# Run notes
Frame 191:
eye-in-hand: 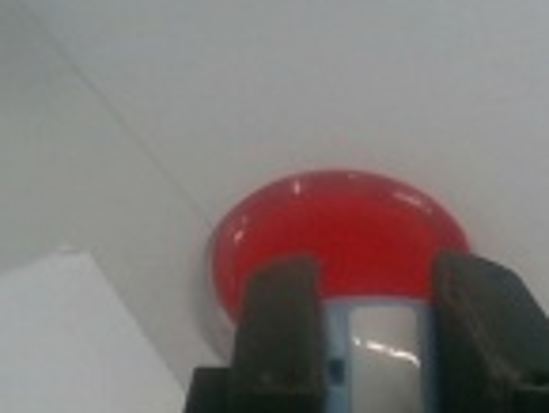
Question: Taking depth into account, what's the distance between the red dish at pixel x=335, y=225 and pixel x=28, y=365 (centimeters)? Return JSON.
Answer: {"answer_cm": 9.8}

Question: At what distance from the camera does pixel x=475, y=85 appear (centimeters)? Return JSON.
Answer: {"answer_cm": 32.8}

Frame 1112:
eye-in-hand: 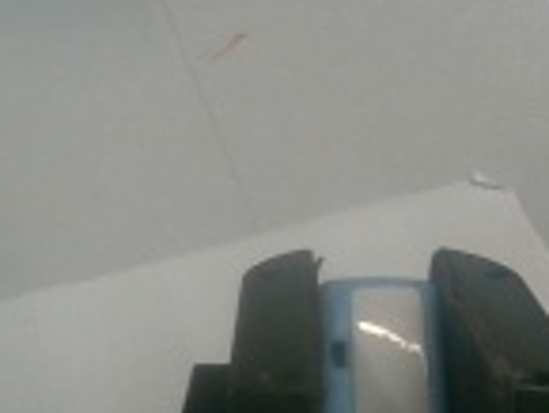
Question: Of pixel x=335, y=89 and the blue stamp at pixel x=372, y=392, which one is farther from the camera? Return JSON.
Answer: {"answer": "pixel x=335, y=89"}

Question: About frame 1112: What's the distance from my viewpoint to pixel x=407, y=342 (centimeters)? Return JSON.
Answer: {"answer_cm": 8.9}

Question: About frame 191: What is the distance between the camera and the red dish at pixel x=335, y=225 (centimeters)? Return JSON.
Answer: {"answer_cm": 25.1}

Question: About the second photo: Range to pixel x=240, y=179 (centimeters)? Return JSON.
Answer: {"answer_cm": 17.4}

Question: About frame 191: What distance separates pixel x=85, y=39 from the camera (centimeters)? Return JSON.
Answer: {"answer_cm": 35.3}

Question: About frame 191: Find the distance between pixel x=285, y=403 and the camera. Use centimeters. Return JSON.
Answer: {"answer_cm": 7.3}

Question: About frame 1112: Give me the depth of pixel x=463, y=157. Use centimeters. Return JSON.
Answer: {"answer_cm": 17.8}

